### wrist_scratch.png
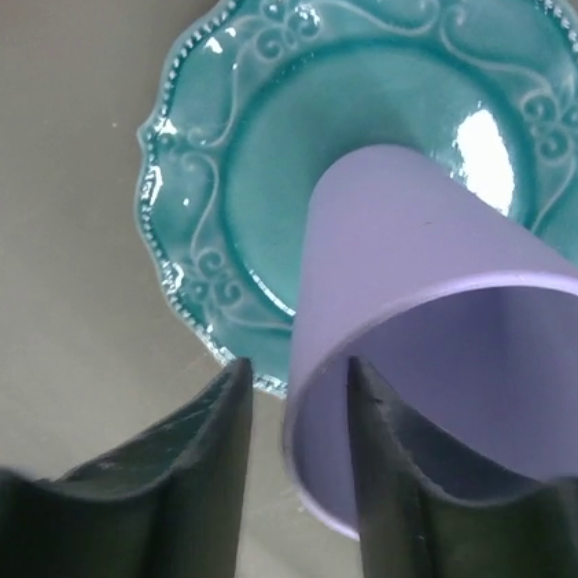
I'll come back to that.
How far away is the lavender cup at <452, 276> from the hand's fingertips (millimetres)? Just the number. 58
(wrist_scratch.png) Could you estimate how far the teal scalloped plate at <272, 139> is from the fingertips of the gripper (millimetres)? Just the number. 123
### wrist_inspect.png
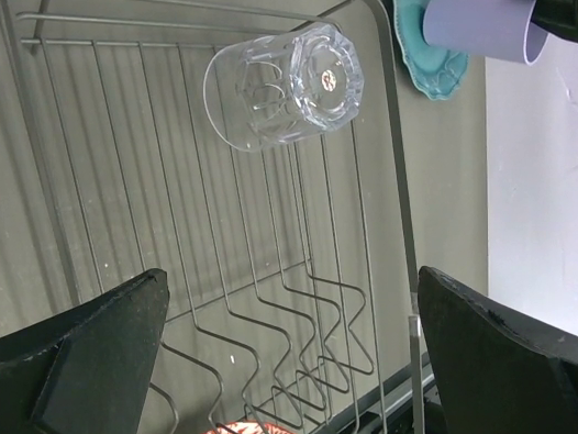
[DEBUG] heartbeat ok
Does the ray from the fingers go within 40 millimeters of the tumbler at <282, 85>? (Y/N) Y
